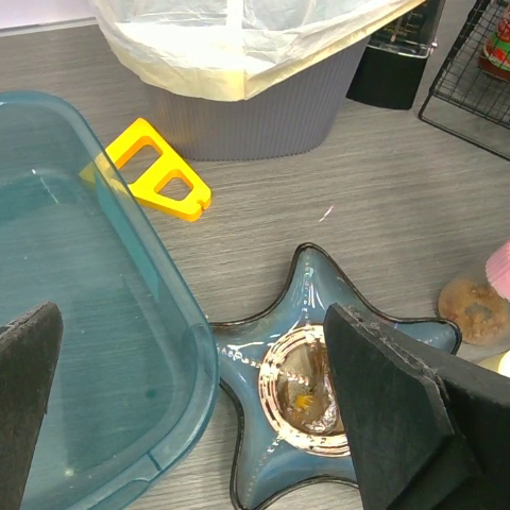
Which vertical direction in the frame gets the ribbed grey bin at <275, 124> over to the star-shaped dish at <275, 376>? down
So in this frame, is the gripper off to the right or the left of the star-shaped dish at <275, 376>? left
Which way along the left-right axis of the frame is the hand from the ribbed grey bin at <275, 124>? left
